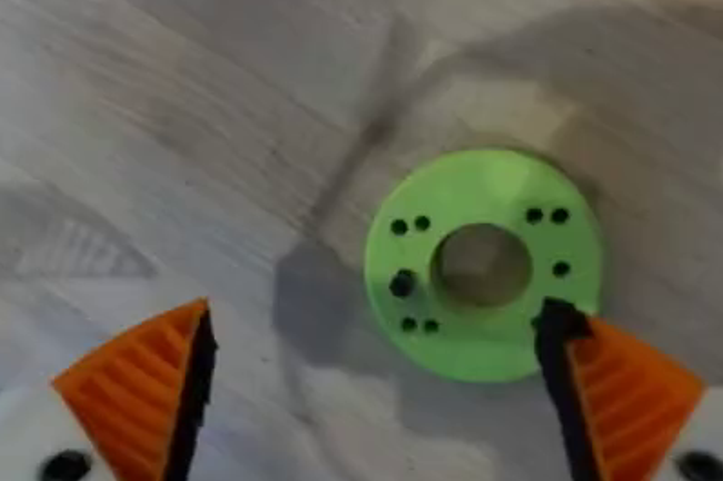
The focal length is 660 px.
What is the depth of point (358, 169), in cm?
26.1
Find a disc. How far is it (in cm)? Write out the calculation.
Location: (482, 187)
Opposite edges: (400, 346), (568, 178)
Size in the image = sqrt((568 - 400)^2 + (346 - 178)^2) = 238 px
Real size ≈ 8.8 cm
Depth = focal length * real size / size in the image = 660 * 8.8 / 238 = 24.4 cm
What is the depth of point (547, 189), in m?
0.229
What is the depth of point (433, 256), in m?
0.250
